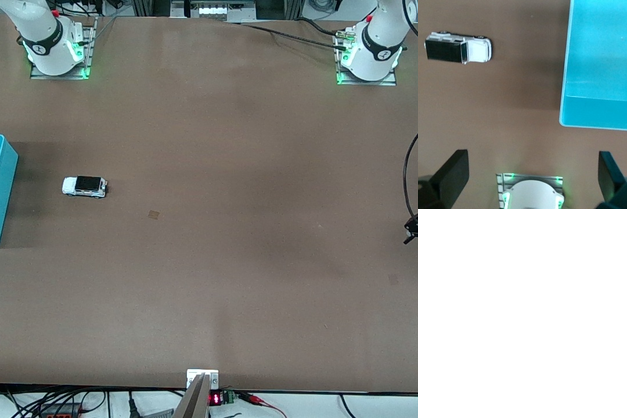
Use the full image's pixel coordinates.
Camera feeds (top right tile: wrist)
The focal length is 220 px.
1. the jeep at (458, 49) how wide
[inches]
2.4 in.
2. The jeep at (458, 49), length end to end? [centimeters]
13.0 cm.
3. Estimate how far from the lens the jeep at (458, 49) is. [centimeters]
43.8 cm.
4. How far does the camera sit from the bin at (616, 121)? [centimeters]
45.5 cm.
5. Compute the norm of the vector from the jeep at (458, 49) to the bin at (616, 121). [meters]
0.353 m.
